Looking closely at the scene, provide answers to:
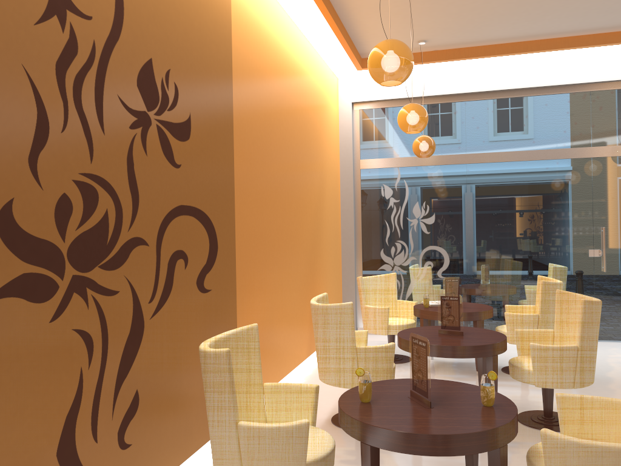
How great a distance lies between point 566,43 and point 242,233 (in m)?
5.19

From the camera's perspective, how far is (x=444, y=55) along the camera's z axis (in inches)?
287

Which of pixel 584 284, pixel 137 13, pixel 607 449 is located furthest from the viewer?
pixel 584 284

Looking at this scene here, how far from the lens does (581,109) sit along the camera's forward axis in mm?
7342

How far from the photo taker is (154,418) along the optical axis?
10.1ft

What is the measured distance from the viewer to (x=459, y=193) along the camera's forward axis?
7.77 m

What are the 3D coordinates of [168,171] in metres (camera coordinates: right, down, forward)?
(-0.87, -0.38, 3.30)

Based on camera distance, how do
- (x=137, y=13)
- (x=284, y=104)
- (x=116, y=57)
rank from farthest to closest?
(x=284, y=104) → (x=137, y=13) → (x=116, y=57)

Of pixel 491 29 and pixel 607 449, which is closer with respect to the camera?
pixel 607 449

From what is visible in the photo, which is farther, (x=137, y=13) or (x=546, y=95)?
(x=546, y=95)

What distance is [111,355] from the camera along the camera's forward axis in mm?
2721

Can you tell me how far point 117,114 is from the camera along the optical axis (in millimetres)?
2806

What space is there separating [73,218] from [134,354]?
0.87m

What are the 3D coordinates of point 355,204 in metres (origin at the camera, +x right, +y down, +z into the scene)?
(0.69, -0.44, 8.15)

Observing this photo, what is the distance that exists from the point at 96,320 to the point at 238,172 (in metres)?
2.01

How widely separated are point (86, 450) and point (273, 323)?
106 inches

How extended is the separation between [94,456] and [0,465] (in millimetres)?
582

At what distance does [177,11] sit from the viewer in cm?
344

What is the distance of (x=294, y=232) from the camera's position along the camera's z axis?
19.1 feet

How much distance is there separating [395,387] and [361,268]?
17.1ft

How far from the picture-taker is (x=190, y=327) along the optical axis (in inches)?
139

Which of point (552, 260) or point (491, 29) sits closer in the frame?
point (491, 29)

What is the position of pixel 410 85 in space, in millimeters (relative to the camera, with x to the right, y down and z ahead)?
(1466, -2148, 7854)
